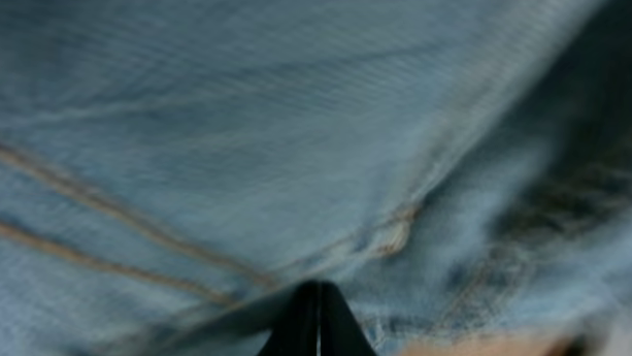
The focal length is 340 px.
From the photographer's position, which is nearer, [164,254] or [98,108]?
[98,108]

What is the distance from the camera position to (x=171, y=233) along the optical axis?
0.087 m

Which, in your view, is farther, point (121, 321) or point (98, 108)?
point (121, 321)

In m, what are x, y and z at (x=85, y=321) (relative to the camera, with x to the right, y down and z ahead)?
(-0.065, 0.040, 0.094)

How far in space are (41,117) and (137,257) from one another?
0.132ft

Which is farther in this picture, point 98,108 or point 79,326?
point 79,326

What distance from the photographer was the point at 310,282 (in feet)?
0.379

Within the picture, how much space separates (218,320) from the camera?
11.0cm

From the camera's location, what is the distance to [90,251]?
0.083 meters

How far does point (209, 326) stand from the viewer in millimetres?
111

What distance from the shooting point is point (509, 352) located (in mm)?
221

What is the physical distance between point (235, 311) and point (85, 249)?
0.049 m

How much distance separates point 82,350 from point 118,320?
1.5 cm

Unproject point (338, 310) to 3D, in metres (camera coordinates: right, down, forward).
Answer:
(0.005, 0.030, 0.075)

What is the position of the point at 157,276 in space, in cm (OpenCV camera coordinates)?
(-4.4, 2.7, 9.3)

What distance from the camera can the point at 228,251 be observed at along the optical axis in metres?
0.097

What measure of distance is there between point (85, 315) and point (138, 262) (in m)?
0.023

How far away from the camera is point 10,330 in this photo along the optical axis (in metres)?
0.087

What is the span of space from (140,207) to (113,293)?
30 mm

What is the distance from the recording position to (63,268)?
0.083 meters

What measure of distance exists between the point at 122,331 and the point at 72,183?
0.172ft
